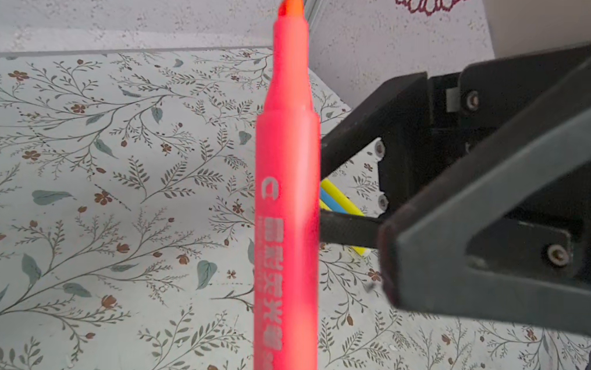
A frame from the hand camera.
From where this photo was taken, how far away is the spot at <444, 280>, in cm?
7.4 cm
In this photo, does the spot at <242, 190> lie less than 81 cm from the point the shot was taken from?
yep
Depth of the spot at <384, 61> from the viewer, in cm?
75.6 cm
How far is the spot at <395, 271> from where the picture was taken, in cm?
7.1 cm
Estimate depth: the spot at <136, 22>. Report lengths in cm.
61.5 cm
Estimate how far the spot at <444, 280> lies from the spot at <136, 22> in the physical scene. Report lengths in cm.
65.5 cm
